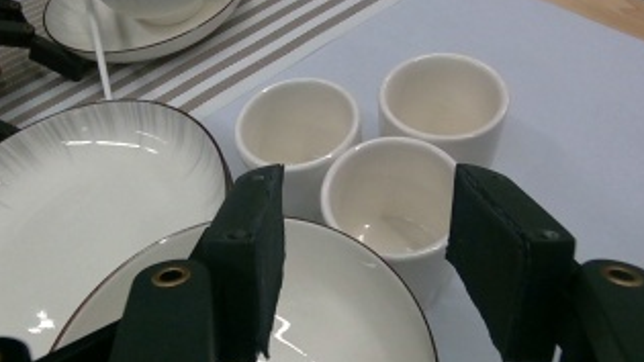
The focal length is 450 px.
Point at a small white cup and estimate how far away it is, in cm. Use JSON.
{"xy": [442, 97], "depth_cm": 25.1}
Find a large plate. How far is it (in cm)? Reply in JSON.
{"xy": [109, 176], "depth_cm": 28.6}
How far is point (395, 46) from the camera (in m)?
0.354
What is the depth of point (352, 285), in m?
0.165
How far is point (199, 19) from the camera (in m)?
0.390
